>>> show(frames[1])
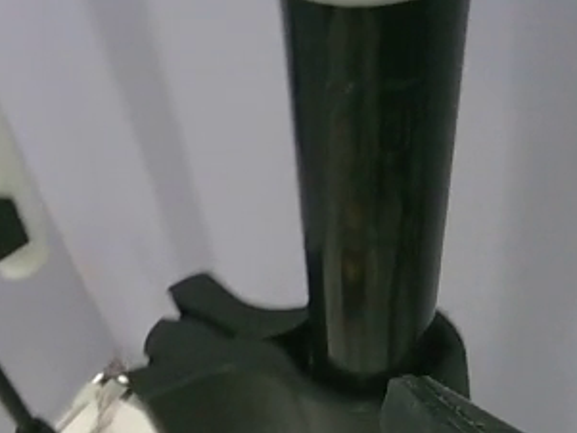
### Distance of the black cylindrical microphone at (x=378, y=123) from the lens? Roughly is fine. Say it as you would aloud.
fifteen centimetres

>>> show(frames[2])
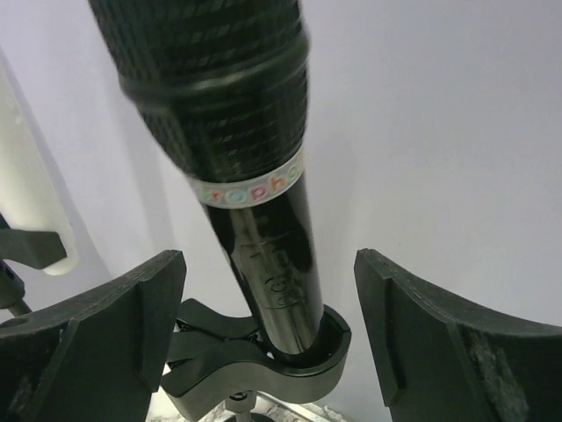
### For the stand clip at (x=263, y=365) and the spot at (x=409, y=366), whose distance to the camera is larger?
the stand clip at (x=263, y=365)

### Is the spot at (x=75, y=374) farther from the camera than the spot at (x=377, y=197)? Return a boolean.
false

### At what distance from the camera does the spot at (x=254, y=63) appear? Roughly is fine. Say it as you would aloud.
seven centimetres

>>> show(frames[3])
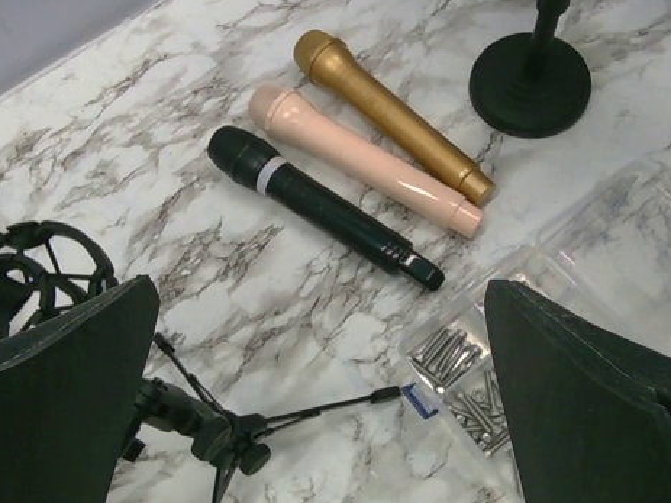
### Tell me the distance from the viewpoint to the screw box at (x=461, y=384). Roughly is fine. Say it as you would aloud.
forty-two centimetres

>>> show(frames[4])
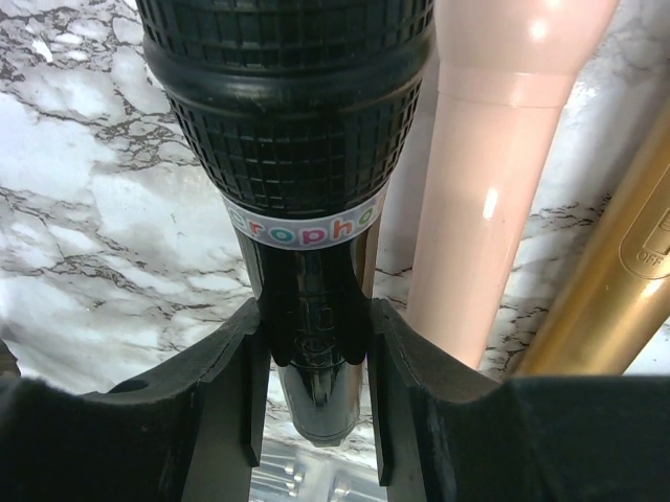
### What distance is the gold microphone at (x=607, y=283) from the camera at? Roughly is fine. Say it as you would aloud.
fourteen centimetres

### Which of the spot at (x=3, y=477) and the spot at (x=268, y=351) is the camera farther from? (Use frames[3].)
the spot at (x=268, y=351)

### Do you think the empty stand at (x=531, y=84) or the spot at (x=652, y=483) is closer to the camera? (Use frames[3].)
the spot at (x=652, y=483)

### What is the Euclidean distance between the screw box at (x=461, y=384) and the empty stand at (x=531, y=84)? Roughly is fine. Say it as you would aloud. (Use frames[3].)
twenty-eight centimetres

